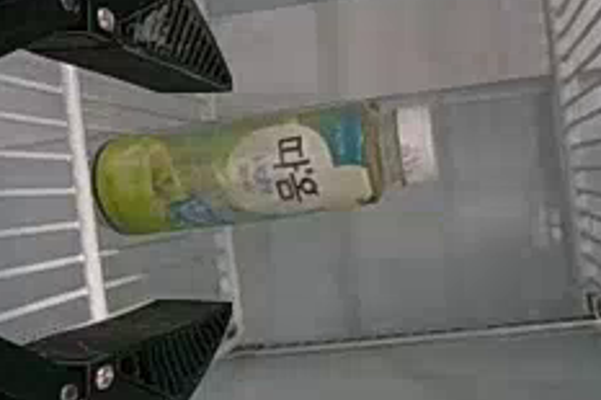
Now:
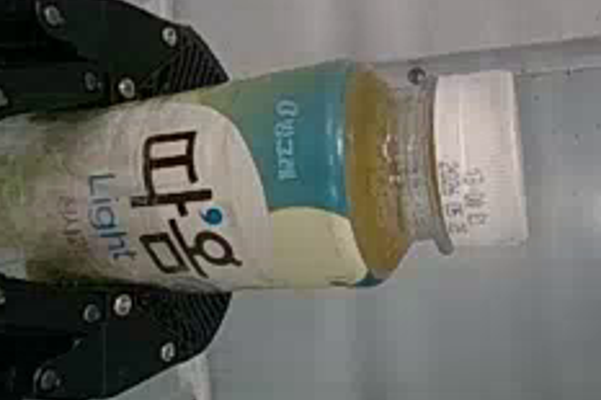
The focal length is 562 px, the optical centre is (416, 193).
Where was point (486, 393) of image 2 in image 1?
[426, 306]
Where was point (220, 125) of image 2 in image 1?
[311, 133]
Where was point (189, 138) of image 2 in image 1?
[298, 139]
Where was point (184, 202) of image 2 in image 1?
[297, 165]
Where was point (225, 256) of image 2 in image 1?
[312, 189]
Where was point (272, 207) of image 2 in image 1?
[335, 166]
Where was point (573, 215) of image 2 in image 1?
[473, 191]
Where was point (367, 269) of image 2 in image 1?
[372, 192]
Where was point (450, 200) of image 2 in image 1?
[405, 159]
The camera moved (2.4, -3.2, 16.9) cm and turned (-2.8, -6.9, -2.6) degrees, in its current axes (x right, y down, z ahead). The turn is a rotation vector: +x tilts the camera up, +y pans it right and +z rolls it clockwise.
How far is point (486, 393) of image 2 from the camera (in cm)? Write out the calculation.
Same point in image 1: (426, 306)
Lens distortion: small
Without the rotation = (426, 306) rotated by (2.8, 6.9, 2.6) degrees = (489, 280)
Shift in y = 280 - 393 = -113 px
Pixels from centre = 280 - 193 = 87 px
Depth = (focal length * move down - pixels from centre * move ahead) / shift = (562 * (-3.2) - 87 * 16.9) / (-113) = (-1798.4 - 1470.3) / (-113) = -3268.7 / (-113) = 28.9 cm
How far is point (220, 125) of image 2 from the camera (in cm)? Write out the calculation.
Same point in image 1: (311, 133)
Lens distortion: small
Without the rotation = (311, 133) rotated by (2.8, 6.9, 2.6) degrees = (383, 103)
Shift in x = 383 - 220 = 163 px
Pixels from centre = 383 - 416 = -33 px
Depth = (focal length * move right - pixels from centre * move ahead) / shift = (562 * 2.4 - (-33) * 16.9) / 163 = (1348.8 - (-557.7)) / 163 = 1906.5 / 163 = 11.7 cm
